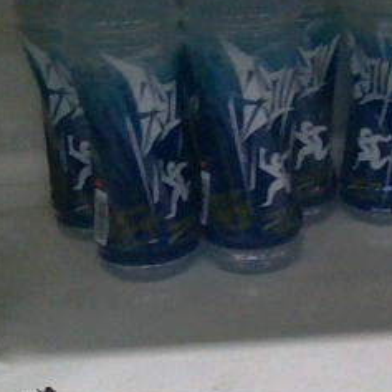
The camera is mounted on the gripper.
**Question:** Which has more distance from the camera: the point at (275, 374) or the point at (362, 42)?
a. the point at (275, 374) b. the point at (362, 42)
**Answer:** b.

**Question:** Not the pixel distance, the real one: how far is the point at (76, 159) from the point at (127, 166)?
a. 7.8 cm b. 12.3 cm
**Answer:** a.

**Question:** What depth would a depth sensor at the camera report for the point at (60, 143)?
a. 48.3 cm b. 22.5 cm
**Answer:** a.

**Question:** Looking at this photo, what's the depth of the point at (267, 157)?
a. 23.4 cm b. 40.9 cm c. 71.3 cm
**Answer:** b.

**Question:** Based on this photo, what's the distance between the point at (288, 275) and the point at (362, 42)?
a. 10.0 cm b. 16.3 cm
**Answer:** b.

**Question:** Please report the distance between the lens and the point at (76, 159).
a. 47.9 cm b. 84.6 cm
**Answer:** a.

